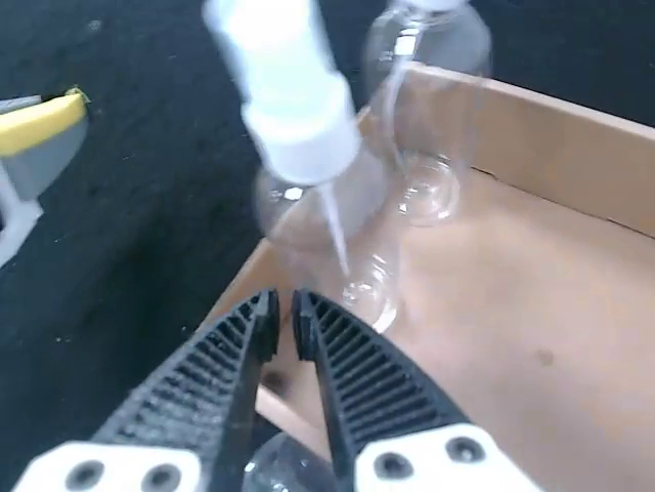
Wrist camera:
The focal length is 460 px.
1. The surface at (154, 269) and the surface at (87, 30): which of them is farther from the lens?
the surface at (87, 30)
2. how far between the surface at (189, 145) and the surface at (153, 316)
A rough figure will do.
11 cm
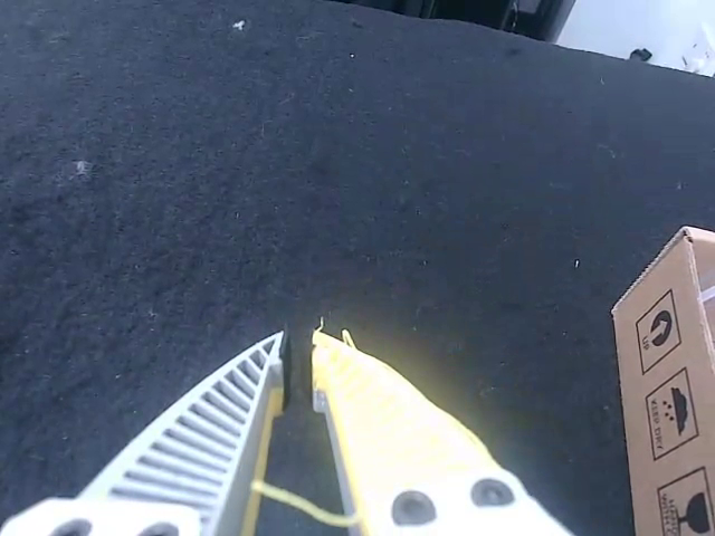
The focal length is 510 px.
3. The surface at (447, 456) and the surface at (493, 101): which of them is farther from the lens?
the surface at (493, 101)
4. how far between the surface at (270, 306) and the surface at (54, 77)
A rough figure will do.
19 cm
